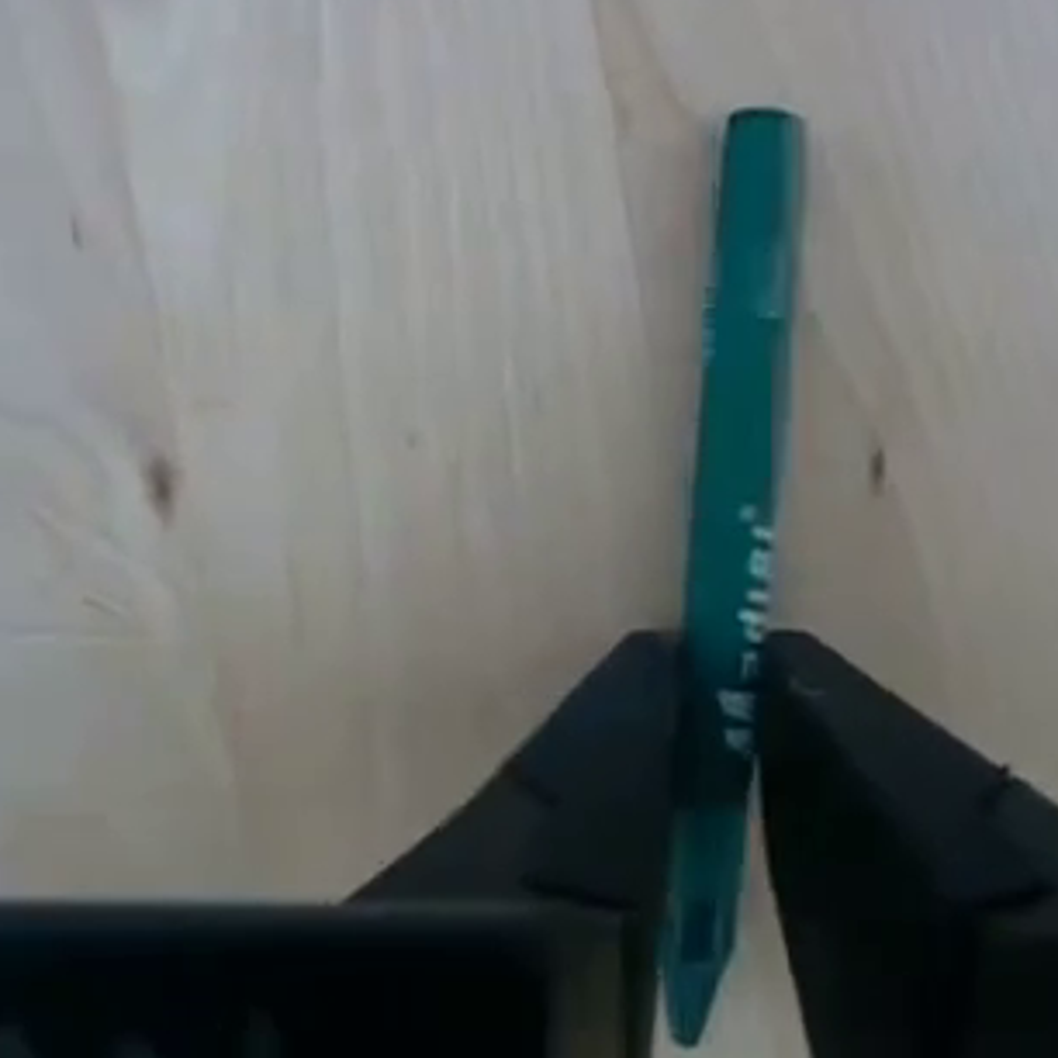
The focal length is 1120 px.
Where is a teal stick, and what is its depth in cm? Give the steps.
Pixel: (762, 146)
Edge pixels: (691, 1046), (766, 108)
Size in pixels = sqrt((766 - 691)**2 + (1046 - 108)**2) = 941 px
Physical size ~ 8.3 cm
Depth = focal length * physical size / size in pixels = 1120 * 8.3 / 941 = 9.9 cm
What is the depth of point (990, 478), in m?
0.108
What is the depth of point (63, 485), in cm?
10.3
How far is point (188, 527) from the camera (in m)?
0.103
